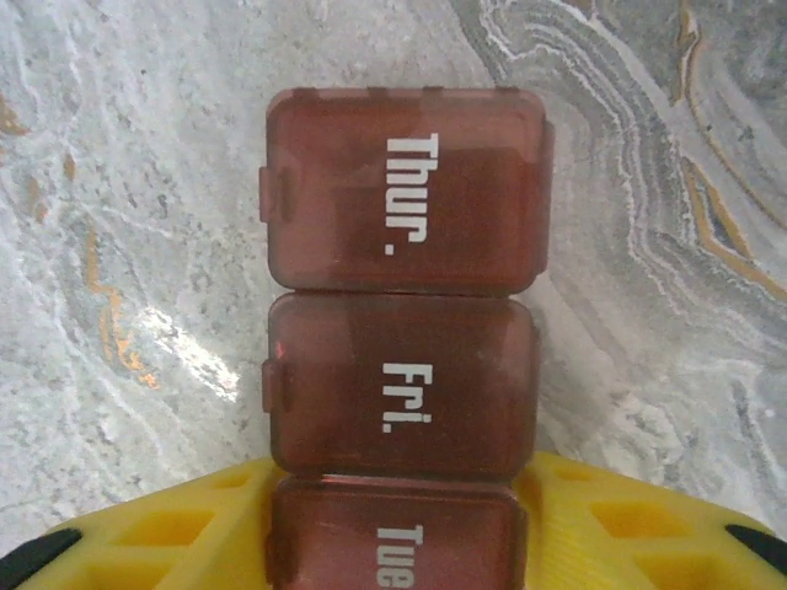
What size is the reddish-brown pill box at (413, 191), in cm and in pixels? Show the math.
Real size ~ 4.2 cm
Opposite edges: (261, 191), (549, 191)
Apparent size = 549 - 261 = 288 px
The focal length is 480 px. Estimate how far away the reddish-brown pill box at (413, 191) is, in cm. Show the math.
Distance from the camera = focal length * real size / apparent size = 480 * 4.2 / 288 = 7.0 cm
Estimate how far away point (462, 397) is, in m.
0.07
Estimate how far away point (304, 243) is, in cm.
7.1
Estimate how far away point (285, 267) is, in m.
0.07
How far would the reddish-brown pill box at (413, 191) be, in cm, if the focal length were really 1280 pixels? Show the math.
Distance from the camera = focal length * real size / apparent size = 1280 * 4.2 / 288 = 18.7 cm
